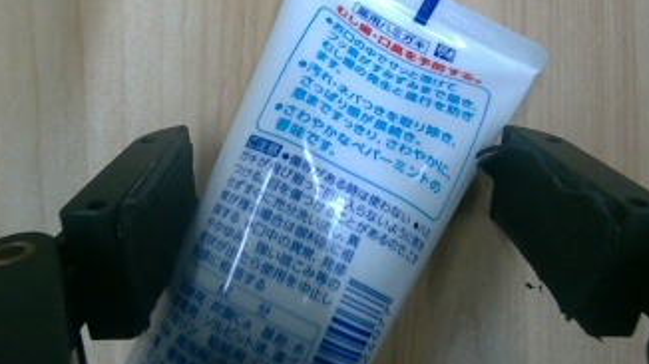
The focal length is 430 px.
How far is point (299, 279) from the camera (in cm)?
7.5
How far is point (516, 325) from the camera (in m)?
0.10
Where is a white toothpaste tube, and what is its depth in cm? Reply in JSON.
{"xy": [395, 76], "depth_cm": 9.3}
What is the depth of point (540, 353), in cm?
10.5
